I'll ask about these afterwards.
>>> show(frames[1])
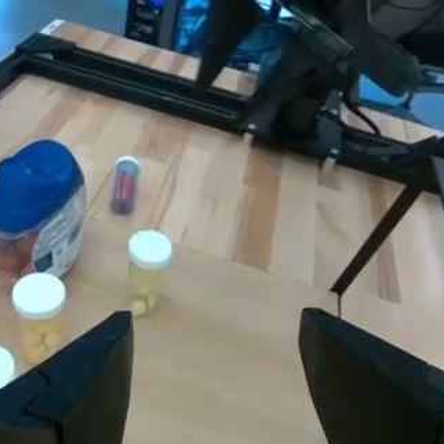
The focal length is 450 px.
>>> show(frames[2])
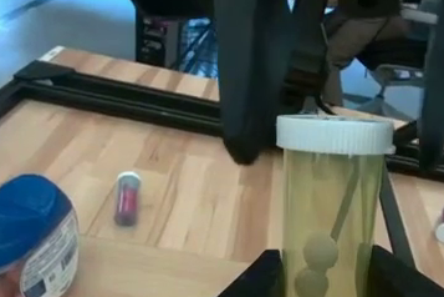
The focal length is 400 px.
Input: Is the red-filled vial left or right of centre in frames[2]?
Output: left
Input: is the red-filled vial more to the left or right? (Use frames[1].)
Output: left
